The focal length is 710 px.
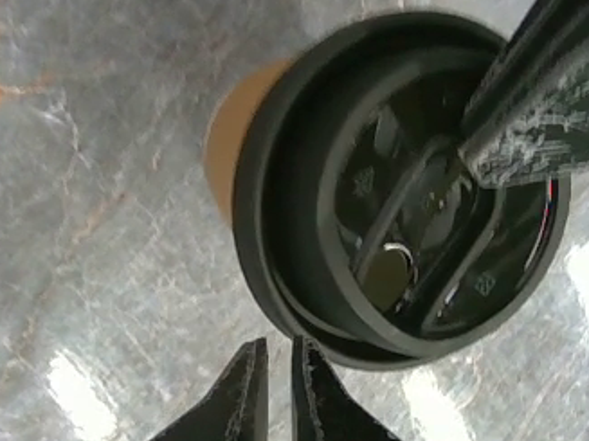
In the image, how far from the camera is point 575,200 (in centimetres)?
31.0

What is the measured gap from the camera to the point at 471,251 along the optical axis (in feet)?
0.536

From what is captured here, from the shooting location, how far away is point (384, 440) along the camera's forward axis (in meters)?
0.091

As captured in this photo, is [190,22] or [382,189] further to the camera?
[190,22]

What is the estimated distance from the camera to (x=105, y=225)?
240 millimetres

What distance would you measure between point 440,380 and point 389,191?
0.573 feet

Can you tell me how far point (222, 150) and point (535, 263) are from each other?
0.103m

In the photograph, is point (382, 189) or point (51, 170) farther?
point (51, 170)

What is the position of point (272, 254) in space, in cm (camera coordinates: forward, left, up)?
(15.7, 0.5, -0.8)

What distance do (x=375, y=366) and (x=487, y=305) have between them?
0.031 m

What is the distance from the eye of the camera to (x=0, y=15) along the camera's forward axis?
216mm

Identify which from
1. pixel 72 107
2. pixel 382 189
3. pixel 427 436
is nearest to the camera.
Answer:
pixel 382 189

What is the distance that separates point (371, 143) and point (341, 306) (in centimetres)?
3.5

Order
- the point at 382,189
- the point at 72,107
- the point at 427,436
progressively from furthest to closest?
the point at 427,436
the point at 72,107
the point at 382,189

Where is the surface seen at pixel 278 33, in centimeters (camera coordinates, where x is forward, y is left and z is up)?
(24.7, 0.6, 6.4)

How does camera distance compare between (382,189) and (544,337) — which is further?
(544,337)

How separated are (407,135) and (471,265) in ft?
0.115

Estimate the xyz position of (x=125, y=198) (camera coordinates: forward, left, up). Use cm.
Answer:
(24.1, 5.8, 0.7)

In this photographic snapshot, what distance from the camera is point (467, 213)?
165 millimetres

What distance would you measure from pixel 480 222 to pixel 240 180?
0.184ft

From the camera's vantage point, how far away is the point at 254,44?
0.804 ft

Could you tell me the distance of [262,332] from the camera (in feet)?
0.887

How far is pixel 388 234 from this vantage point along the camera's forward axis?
15.8 cm
